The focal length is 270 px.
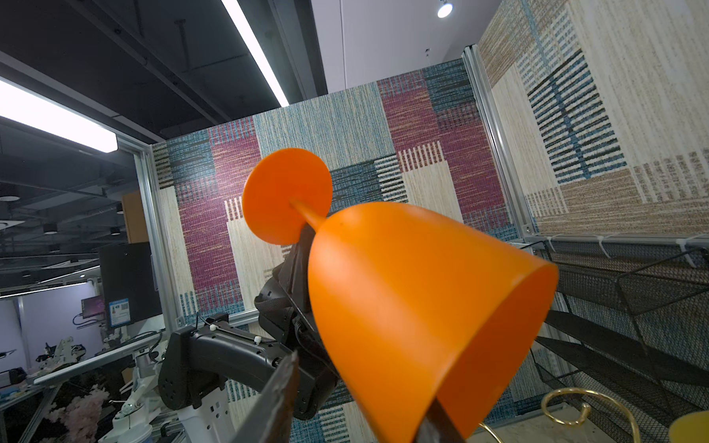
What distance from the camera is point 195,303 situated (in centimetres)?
76.6

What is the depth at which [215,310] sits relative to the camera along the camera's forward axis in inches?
30.14

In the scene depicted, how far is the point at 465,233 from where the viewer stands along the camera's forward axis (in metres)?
0.10

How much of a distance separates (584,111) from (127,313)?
124.1 cm

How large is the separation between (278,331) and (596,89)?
25.81 inches

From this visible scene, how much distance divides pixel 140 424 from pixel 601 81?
1.49 meters

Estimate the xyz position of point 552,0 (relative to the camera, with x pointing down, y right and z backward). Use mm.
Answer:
(-396, 377, -511)

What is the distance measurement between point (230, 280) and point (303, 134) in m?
0.46

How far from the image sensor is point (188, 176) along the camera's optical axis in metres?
0.78

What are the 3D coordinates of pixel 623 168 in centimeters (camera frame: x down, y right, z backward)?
(-8.9, 47.4, -48.4)

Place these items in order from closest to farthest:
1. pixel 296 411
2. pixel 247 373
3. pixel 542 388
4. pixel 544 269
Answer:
pixel 544 269, pixel 296 411, pixel 247 373, pixel 542 388

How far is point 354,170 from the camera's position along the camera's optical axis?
2.598 feet

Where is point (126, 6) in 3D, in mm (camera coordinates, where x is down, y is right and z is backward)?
(-1659, -1877, -2102)

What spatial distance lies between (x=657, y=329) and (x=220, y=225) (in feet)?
3.31

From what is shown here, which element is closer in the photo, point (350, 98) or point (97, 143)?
point (97, 143)

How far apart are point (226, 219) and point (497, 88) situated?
0.85 m

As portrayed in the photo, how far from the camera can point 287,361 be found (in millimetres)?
86

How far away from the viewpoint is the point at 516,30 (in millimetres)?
618

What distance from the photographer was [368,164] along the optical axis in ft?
2.60

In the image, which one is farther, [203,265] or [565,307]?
[203,265]

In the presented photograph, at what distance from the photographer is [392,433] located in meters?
0.07

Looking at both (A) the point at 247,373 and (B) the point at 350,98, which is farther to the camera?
(B) the point at 350,98

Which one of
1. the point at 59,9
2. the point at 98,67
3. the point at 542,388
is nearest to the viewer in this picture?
the point at 542,388
